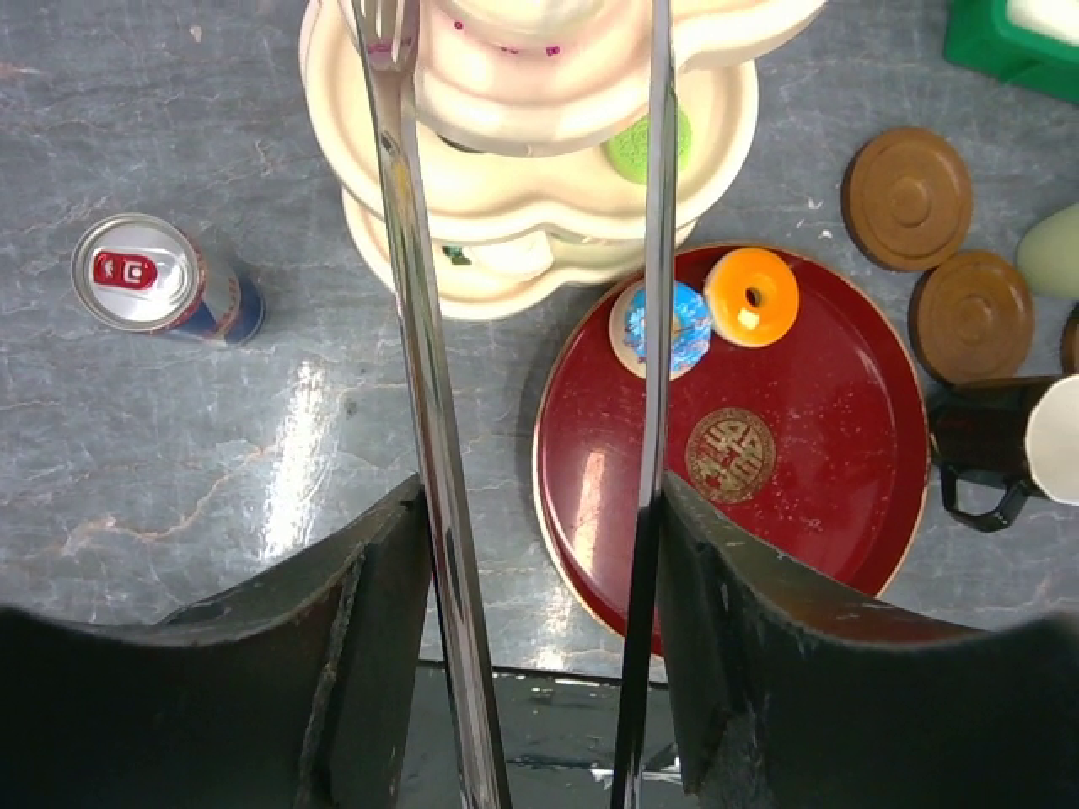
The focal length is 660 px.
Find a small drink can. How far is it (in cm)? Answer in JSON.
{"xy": [144, 278], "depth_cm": 28.7}
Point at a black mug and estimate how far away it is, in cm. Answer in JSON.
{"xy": [1005, 433], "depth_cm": 42.3}
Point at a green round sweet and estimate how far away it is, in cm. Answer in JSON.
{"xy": [628, 150], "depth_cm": 32.2}
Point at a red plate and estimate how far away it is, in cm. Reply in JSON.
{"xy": [799, 433], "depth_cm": 49.4}
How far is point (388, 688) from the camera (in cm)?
10.4
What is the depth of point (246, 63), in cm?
41.6
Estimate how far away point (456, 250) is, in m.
0.42
